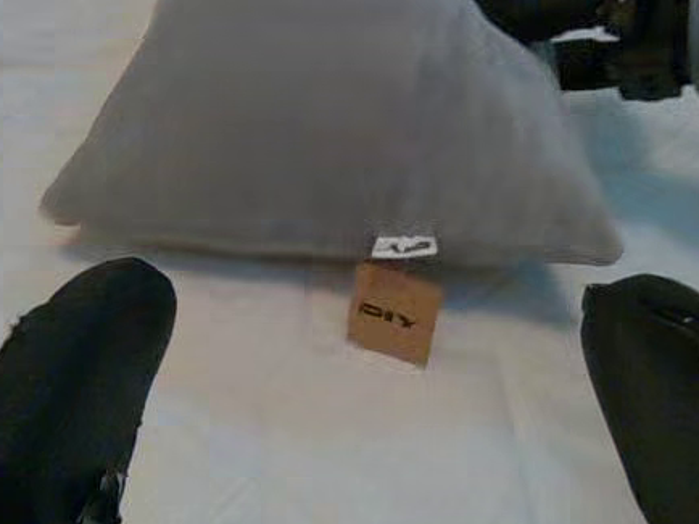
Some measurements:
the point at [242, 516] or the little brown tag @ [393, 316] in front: the point at [242, 516]
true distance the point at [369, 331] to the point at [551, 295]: 9.9 centimeters
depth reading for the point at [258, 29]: 29.0 centimeters
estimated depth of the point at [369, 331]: 32.4 centimeters
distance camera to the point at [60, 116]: 42.7 centimeters
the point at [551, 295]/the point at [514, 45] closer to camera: the point at [514, 45]
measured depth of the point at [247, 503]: 27.3 centimeters
